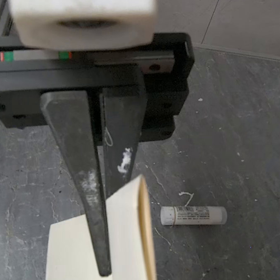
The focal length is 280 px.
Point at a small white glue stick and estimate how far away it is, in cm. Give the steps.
Pixel: (193, 216)
Edges: (159, 216), (226, 215)
Apparent size = √((226 - 159)² + (216 - 215)²) = 67 px
True size ≈ 10.2 cm
Distance = focal length · true size / apparent size = 280 · 10.2 / 67 = 42.6 cm
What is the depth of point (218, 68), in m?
0.624
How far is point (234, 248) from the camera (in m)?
0.422
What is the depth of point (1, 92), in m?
0.122
